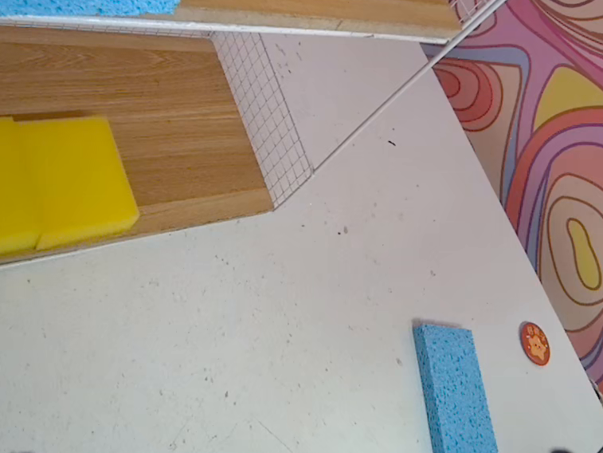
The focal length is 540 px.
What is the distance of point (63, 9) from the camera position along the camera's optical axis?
18.1 cm

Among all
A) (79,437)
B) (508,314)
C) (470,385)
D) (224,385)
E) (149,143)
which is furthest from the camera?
(508,314)

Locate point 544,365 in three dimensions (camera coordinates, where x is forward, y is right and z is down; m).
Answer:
(0.685, 0.301, 0.158)

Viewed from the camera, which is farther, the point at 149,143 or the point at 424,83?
the point at 424,83

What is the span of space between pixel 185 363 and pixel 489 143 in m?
0.617

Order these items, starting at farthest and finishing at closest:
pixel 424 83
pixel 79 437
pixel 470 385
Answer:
pixel 424 83, pixel 470 385, pixel 79 437

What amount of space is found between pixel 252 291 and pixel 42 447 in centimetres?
19.8

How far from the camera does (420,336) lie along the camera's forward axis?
57.0 centimetres

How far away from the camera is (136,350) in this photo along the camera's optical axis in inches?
16.12

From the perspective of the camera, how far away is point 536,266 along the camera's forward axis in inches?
32.50

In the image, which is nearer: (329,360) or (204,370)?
(204,370)

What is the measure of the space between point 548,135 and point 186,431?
2.085 feet

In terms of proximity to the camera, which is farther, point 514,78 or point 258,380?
point 514,78

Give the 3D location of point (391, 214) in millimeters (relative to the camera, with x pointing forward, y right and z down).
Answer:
(635, 106, -15)

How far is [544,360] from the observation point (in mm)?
685

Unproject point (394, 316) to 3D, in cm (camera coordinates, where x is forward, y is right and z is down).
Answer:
(57.5, 9.8, 8.6)

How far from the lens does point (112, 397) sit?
388mm

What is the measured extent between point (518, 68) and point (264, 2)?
658 mm

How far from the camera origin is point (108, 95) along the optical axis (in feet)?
1.521

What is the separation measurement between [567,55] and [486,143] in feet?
0.555

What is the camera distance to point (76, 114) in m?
0.440

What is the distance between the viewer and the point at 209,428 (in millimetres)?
419

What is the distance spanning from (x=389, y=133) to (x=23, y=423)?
1.686 ft
